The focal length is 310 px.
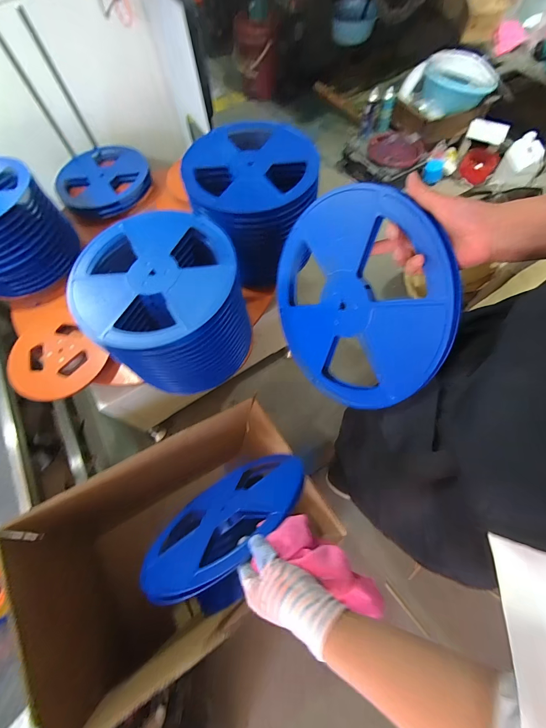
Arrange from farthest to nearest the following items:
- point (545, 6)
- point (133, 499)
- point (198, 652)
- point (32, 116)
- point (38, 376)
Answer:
1. point (545, 6)
2. point (32, 116)
3. point (133, 499)
4. point (38, 376)
5. point (198, 652)

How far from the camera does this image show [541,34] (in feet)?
5.313

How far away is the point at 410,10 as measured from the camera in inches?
69.92

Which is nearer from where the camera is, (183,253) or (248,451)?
(183,253)

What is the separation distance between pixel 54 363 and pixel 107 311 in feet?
1.328

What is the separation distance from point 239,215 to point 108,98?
0.931 m

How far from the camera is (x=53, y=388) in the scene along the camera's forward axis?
0.794 m

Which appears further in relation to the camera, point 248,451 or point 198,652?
point 248,451

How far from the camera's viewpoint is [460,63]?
5.358 feet

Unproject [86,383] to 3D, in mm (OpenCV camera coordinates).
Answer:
(-490, 50, 807)

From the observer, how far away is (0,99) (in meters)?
0.982

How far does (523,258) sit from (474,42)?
2.346 metres

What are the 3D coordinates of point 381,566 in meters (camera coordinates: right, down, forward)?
(0.370, 0.692, 1.046)

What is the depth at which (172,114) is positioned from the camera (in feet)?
3.947

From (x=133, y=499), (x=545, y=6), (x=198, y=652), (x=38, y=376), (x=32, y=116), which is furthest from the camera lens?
(x=545, y=6)

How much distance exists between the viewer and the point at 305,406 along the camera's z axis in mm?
1248

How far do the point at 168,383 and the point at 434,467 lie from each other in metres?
0.575

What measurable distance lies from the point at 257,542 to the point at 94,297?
512mm

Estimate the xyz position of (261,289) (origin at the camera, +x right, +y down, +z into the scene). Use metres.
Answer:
(-0.034, -0.225, 0.923)

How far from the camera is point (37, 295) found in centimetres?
96.9

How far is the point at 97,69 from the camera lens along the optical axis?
3.342 ft

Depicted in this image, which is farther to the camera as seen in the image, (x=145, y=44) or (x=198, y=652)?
(x=145, y=44)

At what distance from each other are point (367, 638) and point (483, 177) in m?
2.411
